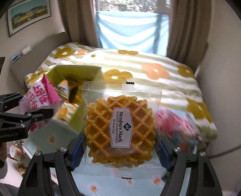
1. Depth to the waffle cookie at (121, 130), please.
Approximately 91 mm
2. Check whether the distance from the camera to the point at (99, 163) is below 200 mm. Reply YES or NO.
YES
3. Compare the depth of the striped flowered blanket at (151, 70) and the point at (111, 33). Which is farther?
The point at (111, 33)
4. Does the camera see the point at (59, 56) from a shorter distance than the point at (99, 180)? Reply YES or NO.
NO
